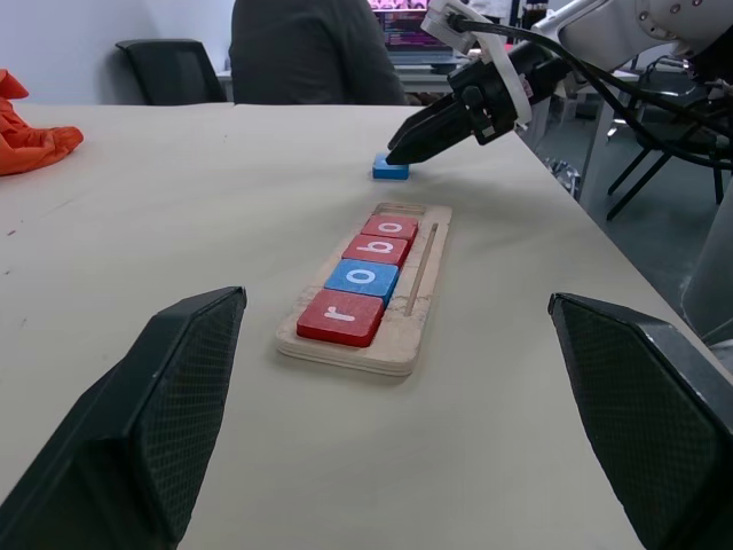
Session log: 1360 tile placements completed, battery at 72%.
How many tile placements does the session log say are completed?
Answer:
1360 tile placements
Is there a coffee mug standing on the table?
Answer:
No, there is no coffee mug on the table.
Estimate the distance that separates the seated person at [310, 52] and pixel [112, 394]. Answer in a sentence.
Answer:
It comes to 101.9 cm.
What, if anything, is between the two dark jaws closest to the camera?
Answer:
Nothing, the jaws are open and empty.
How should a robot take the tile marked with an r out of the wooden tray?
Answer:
Grip it gently by its opposite edges and lift it straight up so the neighbouring tiles stay in place.
